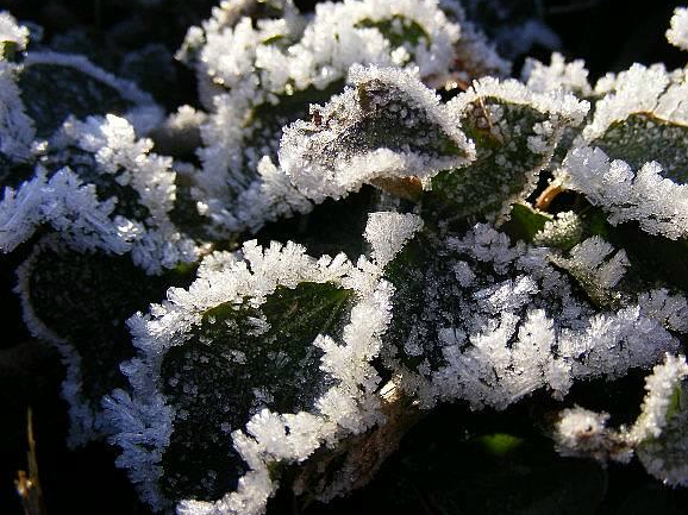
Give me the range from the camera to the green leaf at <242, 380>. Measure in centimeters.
11.8

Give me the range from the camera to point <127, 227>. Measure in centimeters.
12.9

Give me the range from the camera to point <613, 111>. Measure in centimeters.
12.7

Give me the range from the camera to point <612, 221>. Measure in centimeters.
12.0

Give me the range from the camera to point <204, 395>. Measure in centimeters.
11.7

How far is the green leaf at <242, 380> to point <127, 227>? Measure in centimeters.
2.4

